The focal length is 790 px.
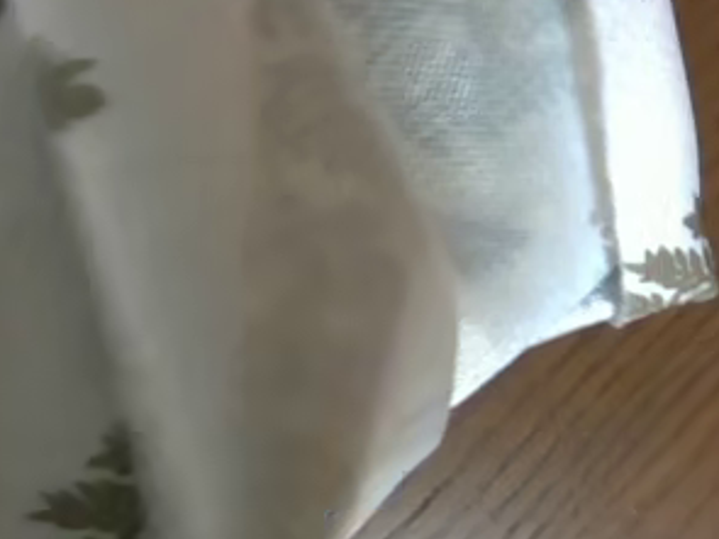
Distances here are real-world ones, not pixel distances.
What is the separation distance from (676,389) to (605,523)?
0.026 metres

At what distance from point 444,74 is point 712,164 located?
5.0 centimetres

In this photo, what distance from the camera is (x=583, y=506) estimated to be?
0.137 m

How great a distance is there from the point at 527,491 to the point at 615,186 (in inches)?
2.09

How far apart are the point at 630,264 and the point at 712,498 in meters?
0.047

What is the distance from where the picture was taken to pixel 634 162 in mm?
126

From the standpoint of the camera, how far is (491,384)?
0.135m

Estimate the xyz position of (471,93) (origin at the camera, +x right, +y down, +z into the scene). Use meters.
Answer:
(0.017, -0.026, 0.122)

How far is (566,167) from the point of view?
0.124 m

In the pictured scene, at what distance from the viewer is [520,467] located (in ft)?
0.445

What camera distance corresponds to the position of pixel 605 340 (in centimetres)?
13.6

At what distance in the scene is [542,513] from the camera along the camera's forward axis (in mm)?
136

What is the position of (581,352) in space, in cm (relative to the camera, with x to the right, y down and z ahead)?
(3.8, 1.4, 13.6)

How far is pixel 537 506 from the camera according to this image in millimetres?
136

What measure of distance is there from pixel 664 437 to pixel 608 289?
0.102ft

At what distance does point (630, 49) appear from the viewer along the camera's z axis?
0.412 feet

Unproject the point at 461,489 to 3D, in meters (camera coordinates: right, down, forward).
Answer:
(0.018, 0.038, 0.135)
